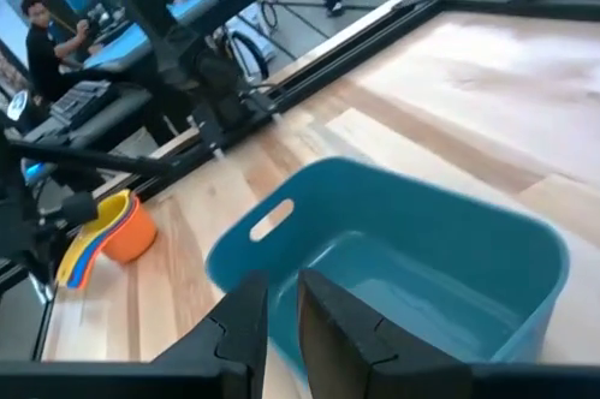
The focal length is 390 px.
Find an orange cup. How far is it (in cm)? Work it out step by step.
Location: (132, 239)
Edges: (116, 261), (148, 212)
Size in pixels = √((148 - 116)² + (261 - 212)²) = 59 px
True size ≈ 7.8 cm
Distance from the camera = focal length × true size / size in pixels = 390 × 7.8 / 59 = 51.6 cm
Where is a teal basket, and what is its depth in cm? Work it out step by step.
Location: (450, 262)
Edges: (225, 234), (542, 336)
Size in pixels = √((542 - 225)² + (336 - 234)²) = 333 px
True size ≈ 21.5 cm
Distance from the camera = focal length × true size / size in pixels = 390 × 21.5 / 333 = 25.2 cm
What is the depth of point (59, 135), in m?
0.966
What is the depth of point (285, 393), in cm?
28.7
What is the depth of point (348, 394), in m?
0.067
